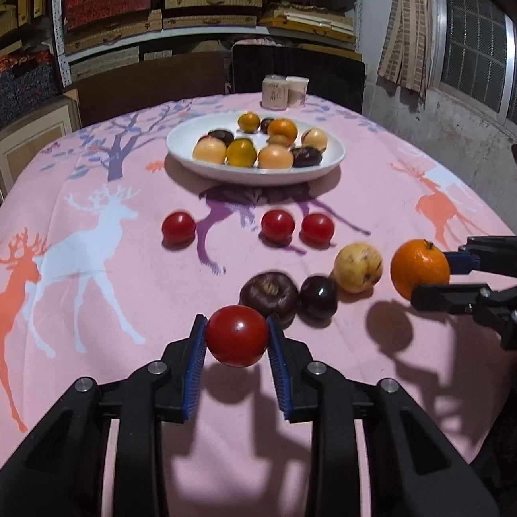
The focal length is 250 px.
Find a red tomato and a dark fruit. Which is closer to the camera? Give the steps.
Red tomato: pixel (236, 334), depth ≈ 10.4 cm
Dark fruit: pixel (271, 291), depth ≈ 16.6 cm
Depths: 10.4 < 16.6
Closer to the camera: red tomato
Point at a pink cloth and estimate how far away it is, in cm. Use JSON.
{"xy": [134, 297], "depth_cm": 18.1}
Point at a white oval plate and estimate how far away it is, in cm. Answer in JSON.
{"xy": [185, 135], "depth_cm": 34.0}
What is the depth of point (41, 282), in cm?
18.7
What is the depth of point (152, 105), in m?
1.09
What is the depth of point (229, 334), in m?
0.10
